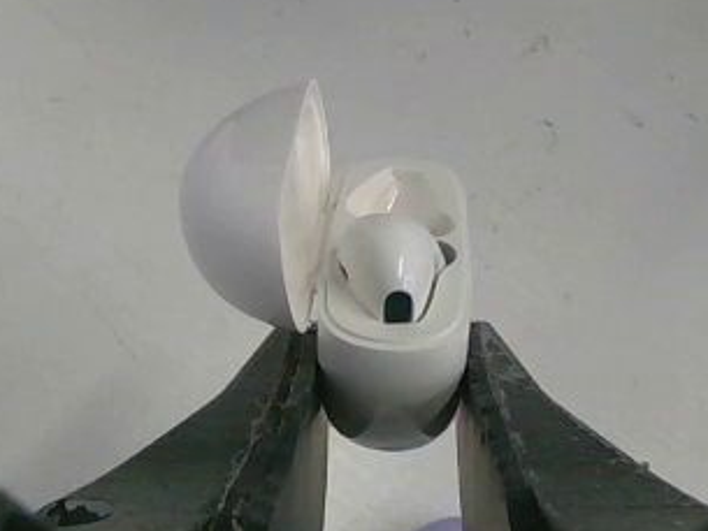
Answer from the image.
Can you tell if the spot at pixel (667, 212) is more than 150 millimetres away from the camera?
Yes

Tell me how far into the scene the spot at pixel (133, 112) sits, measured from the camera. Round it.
Its depth is about 29 centimetres.

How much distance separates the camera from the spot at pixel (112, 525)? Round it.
7 centimetres or so.

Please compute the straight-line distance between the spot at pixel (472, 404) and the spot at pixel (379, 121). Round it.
approx 21 centimetres

